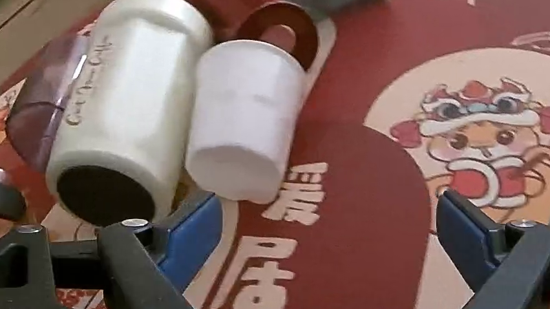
Query: How long would the small white cup located at x=248, y=101 be if I held it up to a ruler? Give it in cm.
Result: 8.3 centimetres.
Query: Any idea how wide the small white cup located at x=248, y=101 is? Give it in cm.
Result: 5.2 centimetres or so.
Query: For this image, determine the depth of the cream coffee tumbler located at x=119, y=145. Give it in cm.
Result: The camera is 20.8 centimetres from the cream coffee tumbler located at x=119, y=145.
